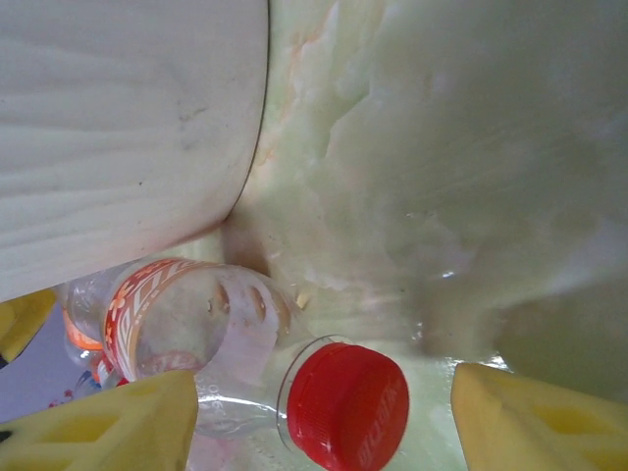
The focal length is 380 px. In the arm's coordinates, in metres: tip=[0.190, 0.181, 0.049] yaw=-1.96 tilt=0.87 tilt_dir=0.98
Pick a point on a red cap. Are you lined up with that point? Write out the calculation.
Red cap: at (347, 396)
Going straight down, the gripper lands at: (323, 385)
Gap right in the image ≈ 0.011 m
Gap up in the image ≈ 0.003 m
Image right, in the arm's axes = (cos(yaw), sin(yaw)) = (cos(-1.96), sin(-1.96)) = (-0.379, -0.925)
Image up, in the arm's axes = (-sin(yaw), cos(yaw)) = (0.925, -0.379)
Move = gap right × image right + gap up × image up = 0.011 × (-0.379, -0.925) + 0.003 × (0.925, -0.379) = (-0.001, -0.011) m
New position = tip + move = (0.190, 0.181) + (-0.001, -0.011) = (0.189, 0.170) m
Distance to move = √((-0.001)² + (-0.011)²) = 0.011 m
Lined up (within 0.02 m)? 0.011 < 0.02, so yes
